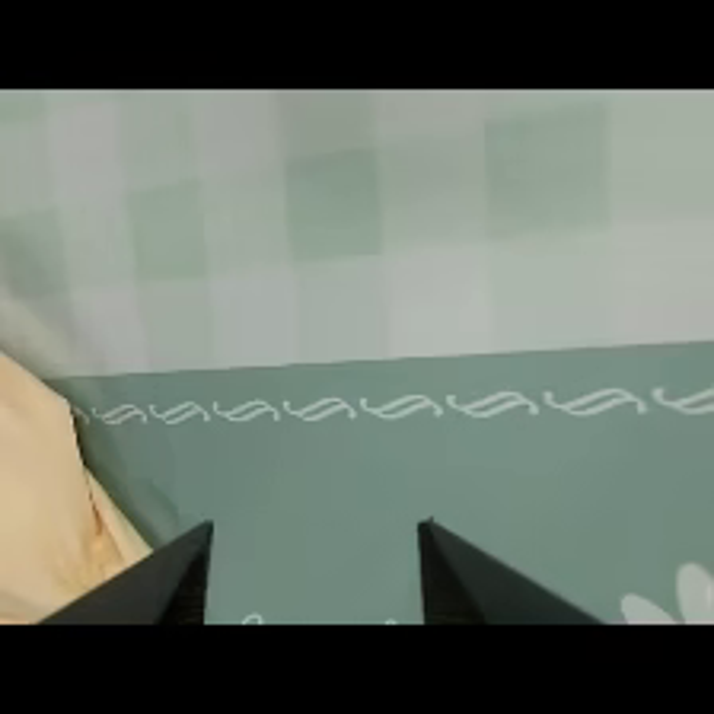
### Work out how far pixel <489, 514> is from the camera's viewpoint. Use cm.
The depth is 27.2cm.

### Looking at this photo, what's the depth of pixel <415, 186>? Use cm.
The depth is 26.6cm.

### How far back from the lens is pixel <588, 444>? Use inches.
Around 10.0in.

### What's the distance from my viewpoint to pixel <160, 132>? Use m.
I'd say 0.309m.

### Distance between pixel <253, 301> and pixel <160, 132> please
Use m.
roughly 0.083m

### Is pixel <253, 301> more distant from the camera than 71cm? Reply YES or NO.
NO.

